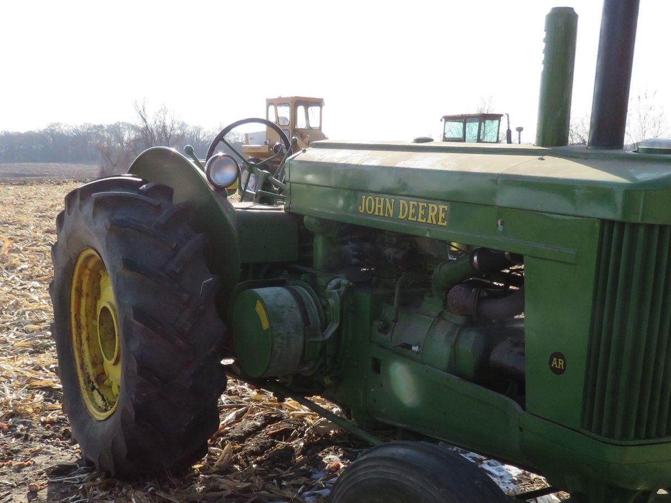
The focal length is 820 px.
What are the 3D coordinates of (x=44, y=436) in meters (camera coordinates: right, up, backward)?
(-1.79, -1.14, -4.98)

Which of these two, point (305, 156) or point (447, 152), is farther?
point (305, 156)

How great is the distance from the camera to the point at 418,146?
3841 millimetres

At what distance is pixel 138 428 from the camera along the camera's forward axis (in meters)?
3.83

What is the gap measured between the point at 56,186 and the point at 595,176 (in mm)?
28930

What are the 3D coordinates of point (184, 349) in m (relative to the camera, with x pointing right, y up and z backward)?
(-0.69, -0.46, -3.76)

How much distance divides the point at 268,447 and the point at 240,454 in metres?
0.18

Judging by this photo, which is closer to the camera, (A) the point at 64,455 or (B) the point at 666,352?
(B) the point at 666,352

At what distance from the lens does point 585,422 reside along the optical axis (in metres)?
2.68

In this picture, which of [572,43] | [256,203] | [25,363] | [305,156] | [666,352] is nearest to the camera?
[666,352]

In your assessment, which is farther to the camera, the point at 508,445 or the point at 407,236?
the point at 407,236

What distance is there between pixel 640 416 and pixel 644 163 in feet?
2.68

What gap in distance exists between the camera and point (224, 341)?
12.9ft

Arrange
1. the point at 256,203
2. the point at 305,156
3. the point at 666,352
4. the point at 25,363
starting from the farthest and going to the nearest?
the point at 25,363 → the point at 256,203 → the point at 305,156 → the point at 666,352

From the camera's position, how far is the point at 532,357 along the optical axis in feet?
9.37

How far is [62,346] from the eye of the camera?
15.6ft

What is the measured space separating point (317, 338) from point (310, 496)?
930 millimetres

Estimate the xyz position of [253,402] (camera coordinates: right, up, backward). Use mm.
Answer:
(-551, -1015, -5447)

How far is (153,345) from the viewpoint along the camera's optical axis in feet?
12.2

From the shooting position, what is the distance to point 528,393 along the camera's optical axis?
9.49ft

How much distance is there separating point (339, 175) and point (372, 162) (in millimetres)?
198

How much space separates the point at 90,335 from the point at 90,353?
4.0 inches

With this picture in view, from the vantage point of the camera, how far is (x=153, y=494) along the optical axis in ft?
13.5
